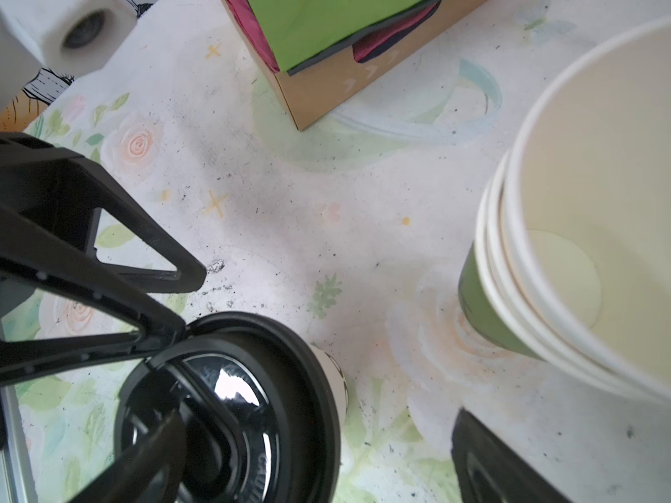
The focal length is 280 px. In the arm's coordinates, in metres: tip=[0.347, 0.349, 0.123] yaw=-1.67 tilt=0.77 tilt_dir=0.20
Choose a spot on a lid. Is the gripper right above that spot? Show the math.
Lid: at (238, 391)
Going straight down, the gripper lands at: (319, 424)
Error right in the picture ≈ -0.026 m
Error up in the picture ≈ 0.010 m
Picture right, in the arm's axes = (cos(yaw), sin(yaw)) = (cos(-1.67), sin(-1.67)) = (-0.099, -0.995)
Picture up, in the arm's axes = (-sin(yaw), cos(yaw)) = (0.995, -0.099)
Move = error right × picture right + error up × picture up = -0.026 × (-0.099, -0.995) + 0.010 × (0.995, -0.099) = (0.013, 0.025) m
Target = tip + move = (0.347, 0.349) + (0.013, 0.025) = (0.360, 0.374) m
Length of the move = √(0.013² + 0.025²) = 0.028 m
Lined up (within 0.02 m)? 0.028 ≥ 0.02, so no
